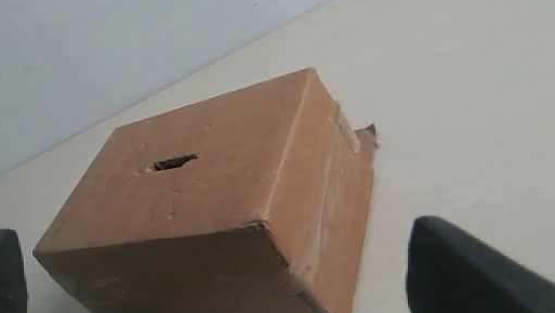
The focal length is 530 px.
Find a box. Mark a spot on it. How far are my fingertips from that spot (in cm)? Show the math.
Where the fingertips would meet: pixel (213, 263), depth ≈ 12.0 cm
Box: pixel (214, 220), depth ≈ 27.8 cm
Ahead = object depth − fingertip depth = 27.8 − 12.0 = 15.8 cm
Right of the fingertips ≈ 0.3 cm
Down from the fingertips ≈ 2.2 cm
Total distance = √(ahead² + right² + down²) = √(15.8² + 0.3² + 2.2²) = 16.0 cm
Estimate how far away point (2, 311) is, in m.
0.108
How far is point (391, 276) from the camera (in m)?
0.322
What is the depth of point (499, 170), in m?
0.335
